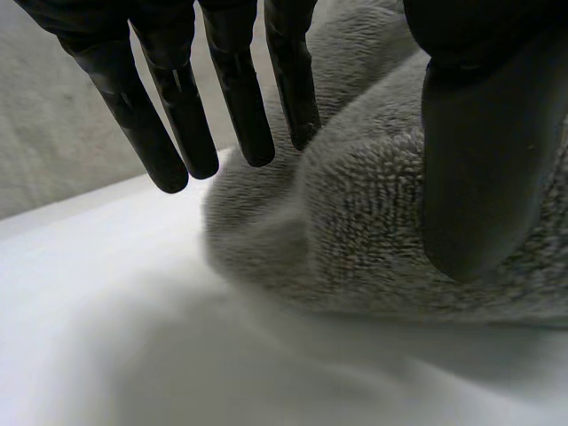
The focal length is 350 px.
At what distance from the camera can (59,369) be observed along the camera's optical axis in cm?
21.8

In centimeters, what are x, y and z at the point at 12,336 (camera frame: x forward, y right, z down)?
(25.2, -19.9, 8.8)

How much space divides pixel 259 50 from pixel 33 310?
707 mm

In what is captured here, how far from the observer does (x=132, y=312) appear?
259 mm

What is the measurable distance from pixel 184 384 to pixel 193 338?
0.114 ft

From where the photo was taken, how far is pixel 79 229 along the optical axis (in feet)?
1.37

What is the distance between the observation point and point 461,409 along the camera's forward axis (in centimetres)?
15.5

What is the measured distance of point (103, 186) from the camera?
605 millimetres

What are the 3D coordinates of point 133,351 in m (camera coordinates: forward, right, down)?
(0.224, -0.098, 0.087)

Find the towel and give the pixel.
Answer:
(355, 240)

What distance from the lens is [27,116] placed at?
0.52 m

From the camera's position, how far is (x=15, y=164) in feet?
1.70

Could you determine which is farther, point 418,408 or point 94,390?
point 94,390

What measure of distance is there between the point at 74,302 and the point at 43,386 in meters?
0.09

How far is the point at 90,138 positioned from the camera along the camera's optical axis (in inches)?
23.02

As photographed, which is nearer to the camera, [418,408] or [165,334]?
[418,408]

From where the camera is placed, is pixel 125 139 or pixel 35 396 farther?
pixel 125 139

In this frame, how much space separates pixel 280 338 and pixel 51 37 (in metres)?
0.59
